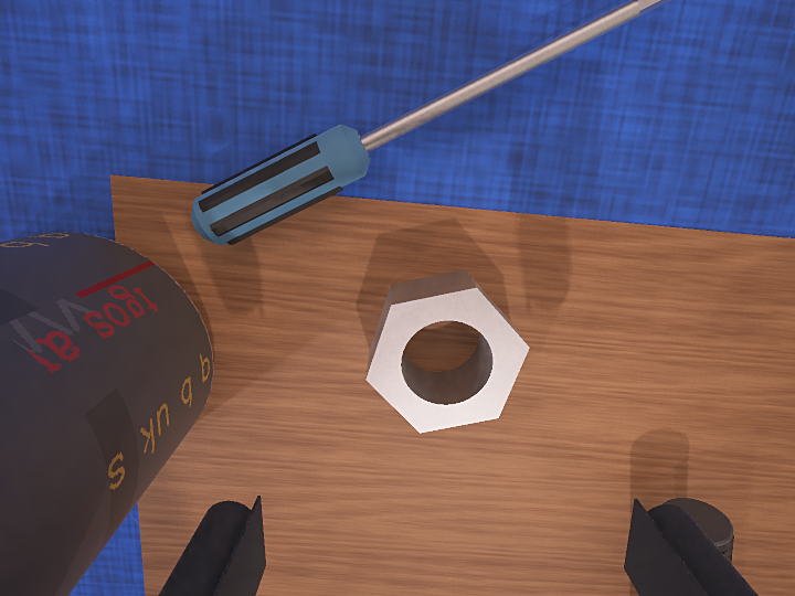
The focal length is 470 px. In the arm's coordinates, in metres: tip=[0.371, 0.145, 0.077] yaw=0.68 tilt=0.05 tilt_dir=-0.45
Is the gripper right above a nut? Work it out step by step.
Nut: pixel (455, 386)
Going straight down, the gripper lands at: (427, 403)
Offset right in the picture ≈ 0.007 m
Offset up in the picture ≈ 0.012 m
Picture right, in the arm's axes = (cos(yaw), sin(yaw)) = (cos(0.68), sin(0.68)) = (0.778, 0.629)
Picture up, in the arm's axes = (-sin(yaw), cos(yaw)) = (-0.629, 0.778)
Move = offset right × picture right + offset up × picture up = 0.007 × (0.778, 0.629) + 0.012 × (-0.629, 0.778) = (-0.002, 0.014) m
Goal = tip + move = (0.371, 0.145) + (-0.002, 0.014) = (0.369, 0.159) m
Length of the move = √((-0.002)² + 0.014²) = 0.014 m
Lined up (within 0.02 m)? 0.014 < 0.02, so yes
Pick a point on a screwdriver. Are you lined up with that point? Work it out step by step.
Screwdriver: pixel (347, 151)
Going straight down, the gripper lands at: (427, 403)
Offset right in the picture ≈ -0.022 m
Offset up in the picture ≈ 0.077 m
Picture right, in the arm's axes = (cos(yaw), sin(yaw)) = (cos(0.68), sin(0.68)) = (0.778, 0.629)
Picture up, in the arm's axes = (-sin(yaw), cos(yaw)) = (-0.629, 0.778)
Move = offset right × picture right + offset up × picture up = -0.022 × (0.778, 0.629) + 0.077 × (-0.629, 0.778) = (-0.066, 0.046) m
Goal = tip + move = (0.371, 0.145) + (-0.066, 0.046) = (0.305, 0.191) m
Length of the move = √((-0.066)² + 0.046²) = 0.080 m
Lined up (within 0.02 m)? 0.080 ≥ 0.02, so no
